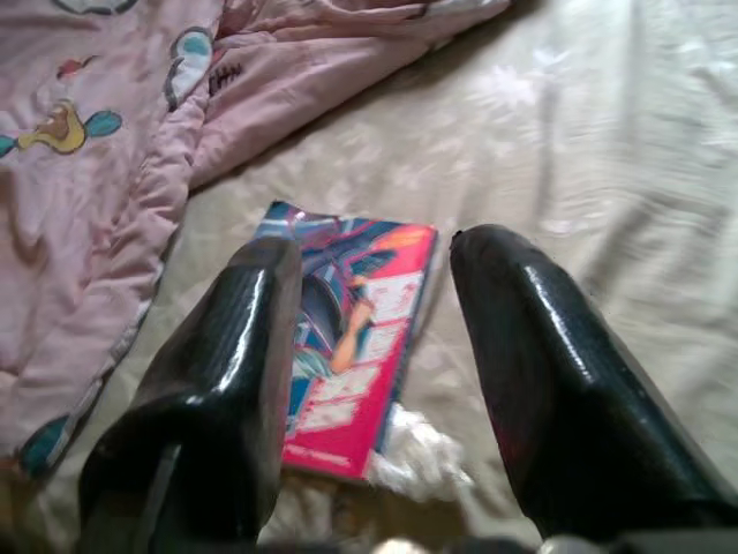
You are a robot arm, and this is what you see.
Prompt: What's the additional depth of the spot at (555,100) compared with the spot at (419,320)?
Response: 7 in

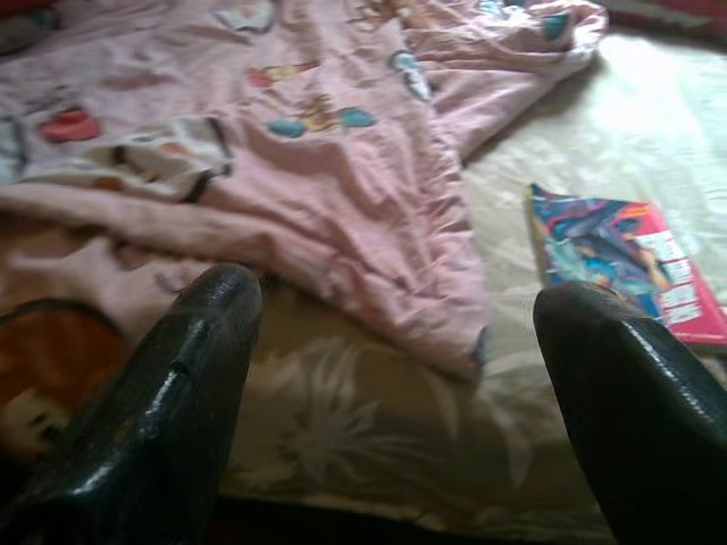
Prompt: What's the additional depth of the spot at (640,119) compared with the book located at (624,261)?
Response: 10 in

